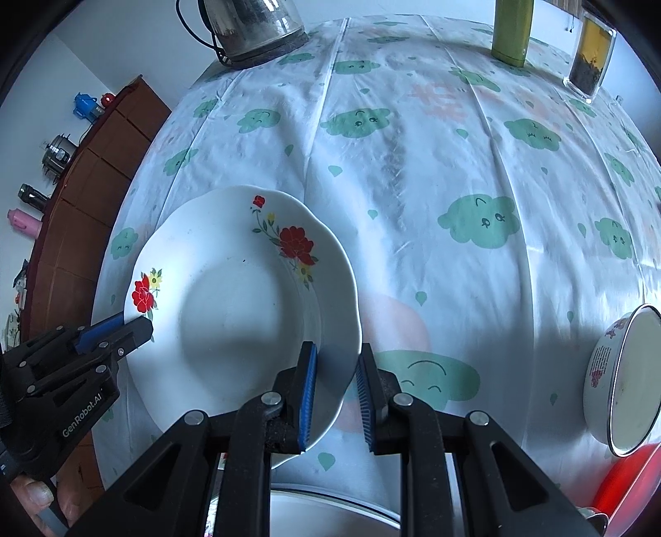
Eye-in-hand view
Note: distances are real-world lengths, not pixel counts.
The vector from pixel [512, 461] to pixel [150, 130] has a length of 247.3cm.
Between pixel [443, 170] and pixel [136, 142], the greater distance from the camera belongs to pixel [136, 142].
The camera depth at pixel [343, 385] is 11.1cm.
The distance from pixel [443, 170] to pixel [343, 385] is 17.1cm.
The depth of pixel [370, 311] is 15.6cm.
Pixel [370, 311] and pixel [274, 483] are 13.0cm apart.
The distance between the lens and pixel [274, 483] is 12.3cm.
